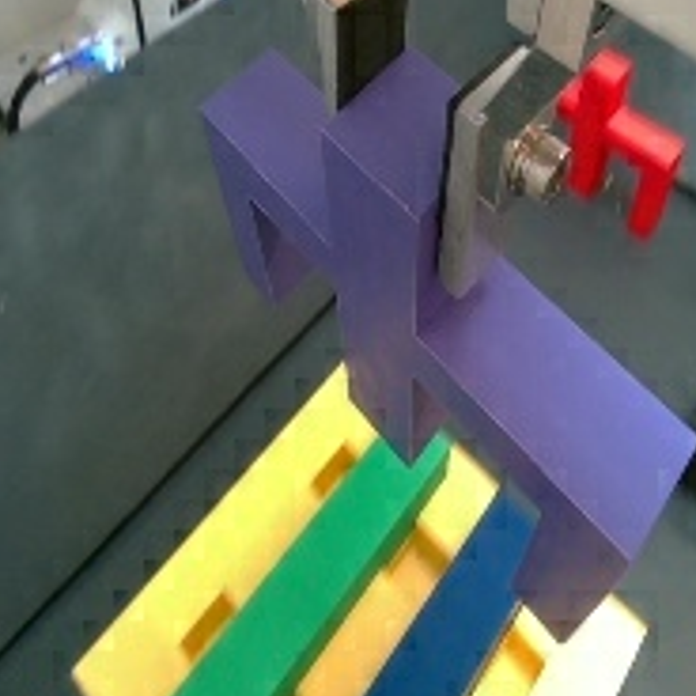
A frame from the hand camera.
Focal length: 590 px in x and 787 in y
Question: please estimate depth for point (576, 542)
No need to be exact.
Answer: 6 inches

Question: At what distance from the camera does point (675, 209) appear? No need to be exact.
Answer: 22 inches

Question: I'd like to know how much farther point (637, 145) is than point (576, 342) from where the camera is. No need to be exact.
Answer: 14 inches

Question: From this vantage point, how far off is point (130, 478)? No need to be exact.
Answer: 17 inches

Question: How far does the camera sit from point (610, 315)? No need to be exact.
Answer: 20 inches

